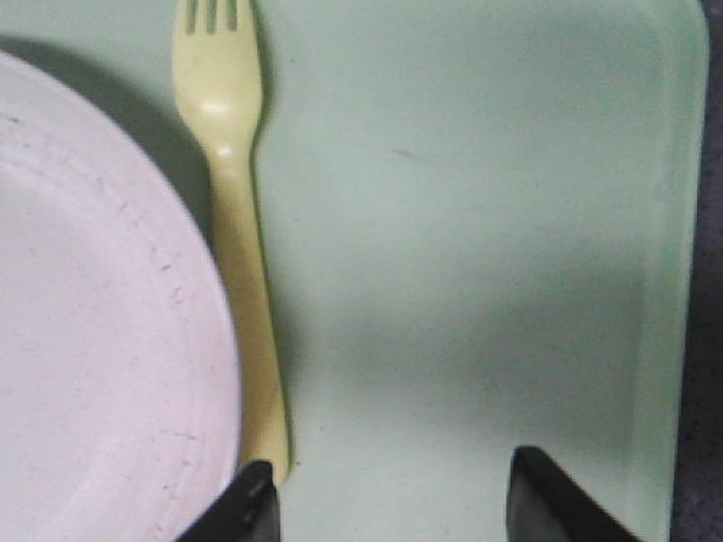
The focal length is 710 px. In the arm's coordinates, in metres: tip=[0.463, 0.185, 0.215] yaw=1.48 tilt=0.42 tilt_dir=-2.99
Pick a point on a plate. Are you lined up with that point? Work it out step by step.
Plate: at (85, 357)
Where the gripper would land: (439, 435)
Gap right in the picture ≈ -0.104 m
Gap up in the picture ≈ 0.027 m
Picture right, in the arm's axes = (cos(yaw), sin(yaw)) = (cos(1.48), sin(1.48)) = (0.091, 0.996)
Picture up, in the arm's axes = (-sin(yaw), cos(yaw)) = (-0.996, 0.091)
Move = gap right × picture right + gap up × picture up = -0.104 × (0.091, 0.996) + 0.027 × (-0.996, 0.091) = (-0.036, -0.101) m
New position = tip + move = (0.463, 0.185) + (-0.036, -0.101) = (0.427, 0.084) m
Distance to move = √((-0.036)² + (-0.101)²) = 0.107 m
Lined up (within 0.02 m)? 0.107 ≥ 0.02, so no
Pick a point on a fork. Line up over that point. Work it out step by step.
Fork: at (216, 58)
Where the gripper would land: (439, 435)
Gap right in the picture ≈ -0.061 m
Gap up in the picture ≈ 0.113 m
Picture right, in the arm's axes = (cos(yaw), sin(yaw)) = (cos(1.48), sin(1.48)) = (0.091, 0.996)
Picture up, in the arm's axes = (-sin(yaw), cos(yaw)) = (-0.996, 0.091)
Move = gap right × picture right + gap up × picture up = -0.061 × (0.091, 0.996) + 0.113 × (-0.996, 0.091) = (-0.118, -0.050) m
New position = tip + move = (0.463, 0.185) + (-0.118, -0.050) = (0.345, 0.135) m
Distance to move = √((-0.118)² + (-0.050)²) = 0.128 m
Lined up before moving (within 0.02 m)? 0.128 ≥ 0.02, so no
